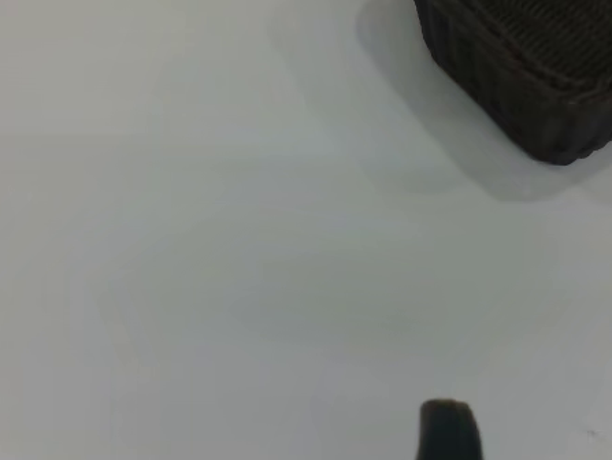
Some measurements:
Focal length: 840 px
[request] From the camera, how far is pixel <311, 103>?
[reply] 574 mm
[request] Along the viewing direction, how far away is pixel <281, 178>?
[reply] 547 mm
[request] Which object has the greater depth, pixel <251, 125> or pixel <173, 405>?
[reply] Pixel <251, 125>
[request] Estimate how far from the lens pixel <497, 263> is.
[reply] 510 mm
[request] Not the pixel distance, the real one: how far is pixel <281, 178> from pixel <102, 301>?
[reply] 136 mm
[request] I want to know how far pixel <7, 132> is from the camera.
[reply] 572 mm
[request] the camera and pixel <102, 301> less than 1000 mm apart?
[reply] Yes
